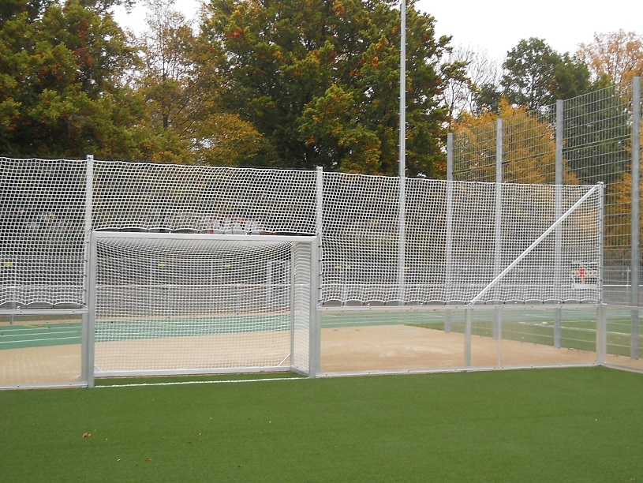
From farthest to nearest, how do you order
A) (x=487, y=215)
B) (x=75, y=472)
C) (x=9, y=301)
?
(x=487, y=215) → (x=9, y=301) → (x=75, y=472)

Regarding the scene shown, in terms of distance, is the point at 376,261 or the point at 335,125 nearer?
the point at 376,261

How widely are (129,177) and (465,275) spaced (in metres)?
4.73

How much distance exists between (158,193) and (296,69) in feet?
59.8

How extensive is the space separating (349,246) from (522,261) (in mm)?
2831

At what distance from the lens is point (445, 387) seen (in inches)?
360

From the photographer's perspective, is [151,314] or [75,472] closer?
[75,472]

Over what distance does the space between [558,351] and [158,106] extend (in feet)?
69.0

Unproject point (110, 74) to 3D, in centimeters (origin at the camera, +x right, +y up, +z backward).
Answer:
(-647, 511, -2398)

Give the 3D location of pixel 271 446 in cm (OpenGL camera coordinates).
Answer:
(-40, -161, -617)

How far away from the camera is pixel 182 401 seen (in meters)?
8.11

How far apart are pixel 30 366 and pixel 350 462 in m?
6.29

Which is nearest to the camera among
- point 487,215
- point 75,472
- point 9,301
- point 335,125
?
point 75,472

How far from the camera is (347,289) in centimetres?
1001

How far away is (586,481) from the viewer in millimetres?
5293

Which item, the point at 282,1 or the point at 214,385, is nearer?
the point at 214,385

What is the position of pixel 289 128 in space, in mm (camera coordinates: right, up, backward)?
(-1141, 3994, -27656)

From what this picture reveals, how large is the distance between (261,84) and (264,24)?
212cm

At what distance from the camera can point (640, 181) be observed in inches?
453

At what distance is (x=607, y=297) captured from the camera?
1173 centimetres

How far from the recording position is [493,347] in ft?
35.8

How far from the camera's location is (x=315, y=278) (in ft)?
32.2

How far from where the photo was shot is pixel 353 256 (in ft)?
33.1
